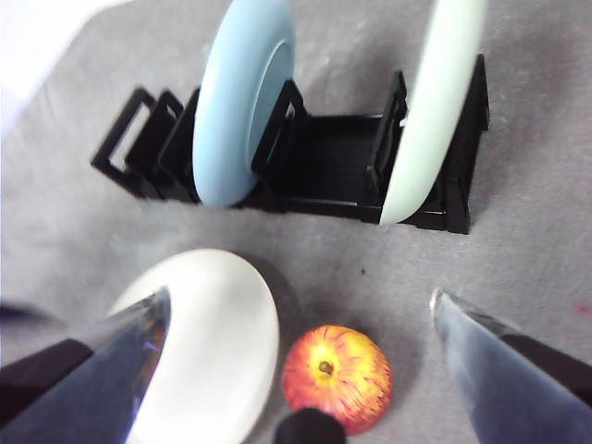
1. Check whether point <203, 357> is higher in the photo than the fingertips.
no
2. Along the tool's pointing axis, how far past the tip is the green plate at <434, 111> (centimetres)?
around 11.1 centimetres
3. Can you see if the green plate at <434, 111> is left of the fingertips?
no
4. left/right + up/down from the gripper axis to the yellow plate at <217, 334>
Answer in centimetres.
left 7.8 centimetres / down 16.4 centimetres
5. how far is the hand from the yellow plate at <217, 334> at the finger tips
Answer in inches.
around 10.8 inches
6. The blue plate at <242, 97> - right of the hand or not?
no
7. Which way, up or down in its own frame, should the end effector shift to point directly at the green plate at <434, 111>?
up
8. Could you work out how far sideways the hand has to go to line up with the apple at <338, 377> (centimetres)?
right 2.2 centimetres
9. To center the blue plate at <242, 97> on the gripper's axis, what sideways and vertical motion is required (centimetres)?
left 4.2 centimetres / up 4.7 centimetres
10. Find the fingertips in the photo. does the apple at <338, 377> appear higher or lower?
lower
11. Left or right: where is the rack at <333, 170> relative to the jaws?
right
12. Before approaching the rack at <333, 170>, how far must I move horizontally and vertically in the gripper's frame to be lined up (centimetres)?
right 3.1 centimetres / down 3.3 centimetres
